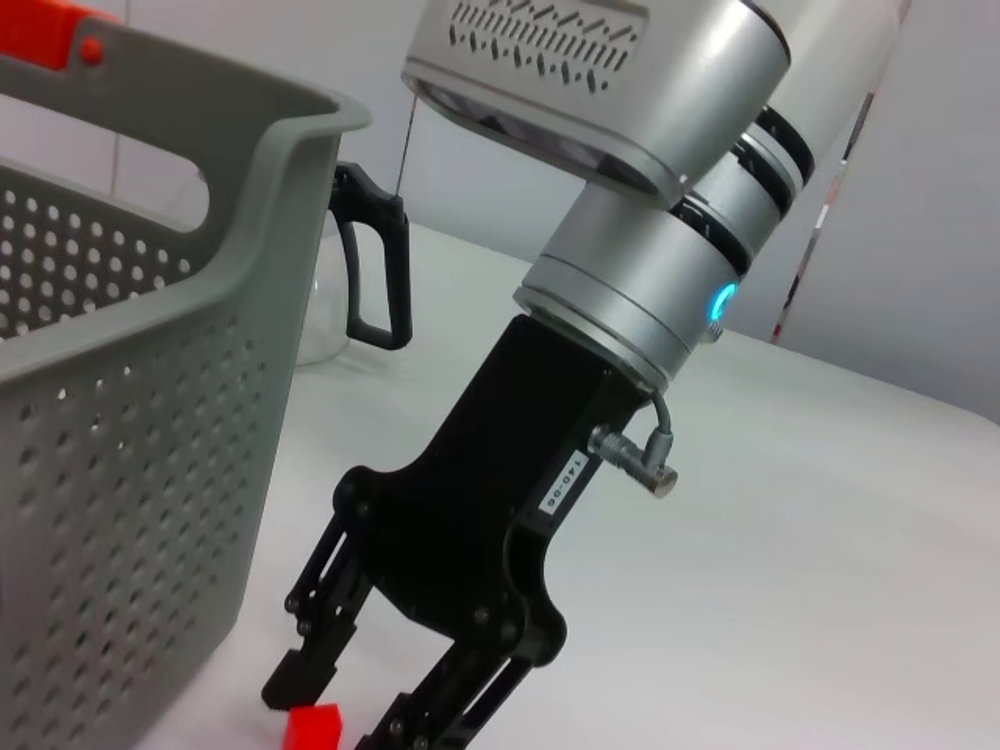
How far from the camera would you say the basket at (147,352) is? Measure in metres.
0.220 m
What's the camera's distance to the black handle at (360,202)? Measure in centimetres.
54.1 cm
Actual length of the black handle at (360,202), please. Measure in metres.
0.108 m
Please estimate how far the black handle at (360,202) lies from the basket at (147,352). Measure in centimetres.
33.5 cm
